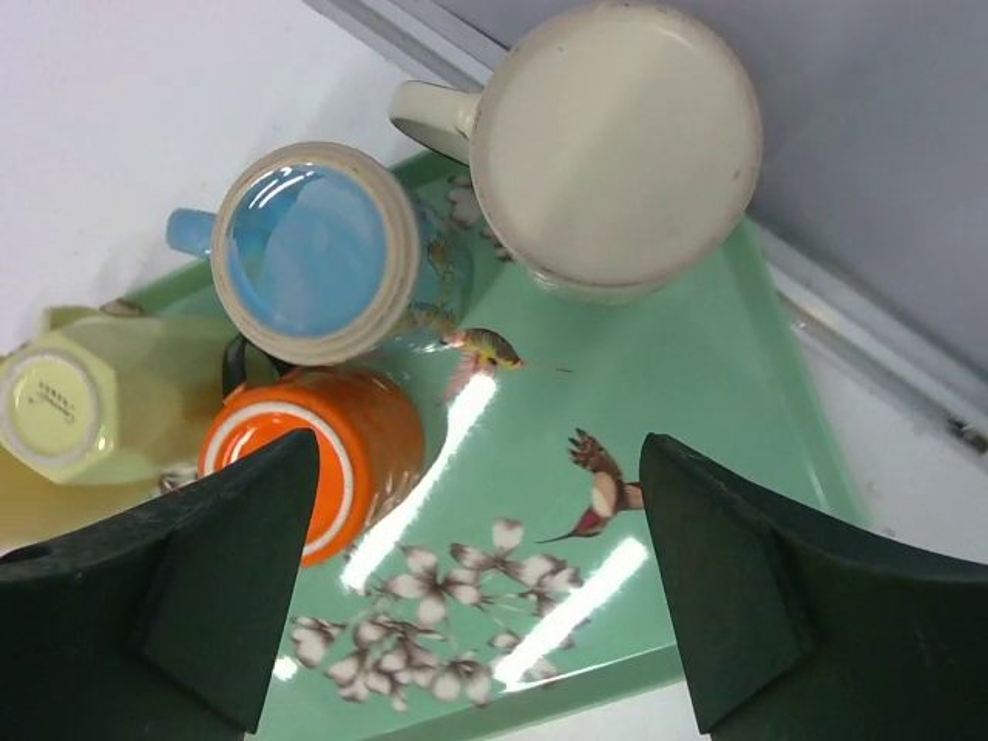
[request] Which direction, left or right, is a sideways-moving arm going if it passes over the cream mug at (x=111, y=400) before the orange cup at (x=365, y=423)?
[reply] Right
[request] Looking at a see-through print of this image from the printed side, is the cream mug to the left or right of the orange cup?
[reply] Left
